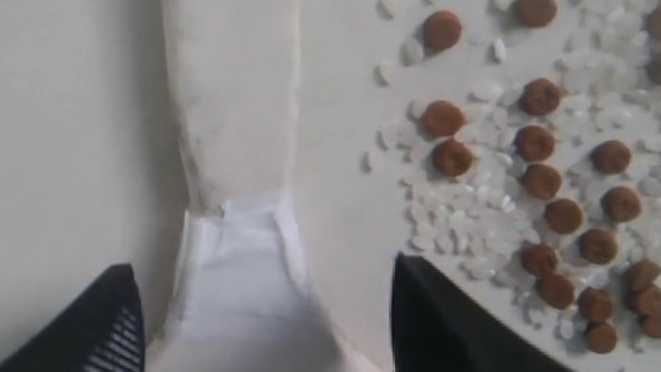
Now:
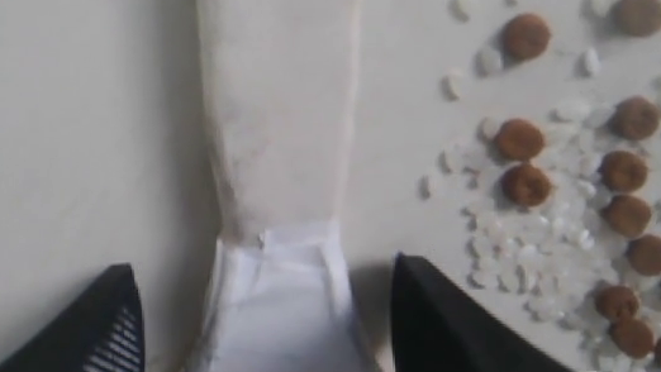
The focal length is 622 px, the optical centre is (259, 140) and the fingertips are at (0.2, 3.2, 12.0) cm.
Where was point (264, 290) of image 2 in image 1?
[226, 253]
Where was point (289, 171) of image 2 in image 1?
[244, 147]
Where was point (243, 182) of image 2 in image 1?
[205, 158]
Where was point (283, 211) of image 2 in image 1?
[240, 183]
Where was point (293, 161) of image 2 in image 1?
[247, 138]
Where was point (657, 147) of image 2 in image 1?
[562, 121]
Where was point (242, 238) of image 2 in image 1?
[206, 208]
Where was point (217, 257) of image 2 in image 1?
[184, 226]
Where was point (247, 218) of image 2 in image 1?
[210, 190]
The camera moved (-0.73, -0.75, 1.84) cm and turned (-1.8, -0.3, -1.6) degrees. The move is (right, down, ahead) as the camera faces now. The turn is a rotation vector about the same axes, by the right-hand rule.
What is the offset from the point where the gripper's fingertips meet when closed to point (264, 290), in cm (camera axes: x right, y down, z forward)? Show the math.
Same point in image 1: (226, 253)
Lens distortion: small
Without the rotation = (226, 253) rotated by (1.8, 0.3, 1.6) degrees = (227, 232)
Shift in y = 232 - 290 = -58 px
Pixels from centre = 232 - 140 = 92 px
Depth = (focal length * move down - pixels from centre * move ahead) / shift = (622 * (-0.75) - 92 * 1.84) / (-58) = (-466.5 - 169.28) / (-58) = -635.78 / (-58) = 11.0 cm
Right of the camera = (x - centre x) * depth / focal length = (264 - 259) * 11.0 / 622 = 0.1 cm
Down from the camera = (y - centre y) * depth / focal length = (290 - 140) * 11.0 / 622 = 2.7 cm
Offset = (right, down, depth) - fingertips = (0.1, 2.7, 11.0) - (0.2, 3.2, 12.0) = (-0.1, -0.5, -1.0) cm
Between the fingers? yes
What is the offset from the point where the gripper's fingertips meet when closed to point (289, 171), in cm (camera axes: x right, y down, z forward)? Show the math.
Same point in image 1: (244, 147)
Lens distortion: small
Without the rotation = (244, 147) rotated by (1.8, 0.3, 1.6) degrees = (247, 127)
Shift in y = 127 - 171 = -44 px
Pixels from centre = 127 - 140 = -13 px
Depth = (focal length * move down - pixels from centre * move ahead) / shift = (622 * (-0.75) - (-13) * 1.84) / (-44) = (-466.5 - (-23.92)) / (-44) = -442.58 / (-44) = 10.1 cm
Right of the camera = (x - centre x) * depth / focal length = (289 - 259) * 10.1 / 622 = 0.5 cm
Down from the camera = (y - centre y) * depth / focal length = (171 - 140) * 10.1 / 622 = 0.5 cm
Offset = (right, down, depth) - fingertips = (0.5, 0.5, 10.1) - (0.2, 3.2, 12.0) = (0.3, -2.7, -1.9) cm
Between the fingers? no
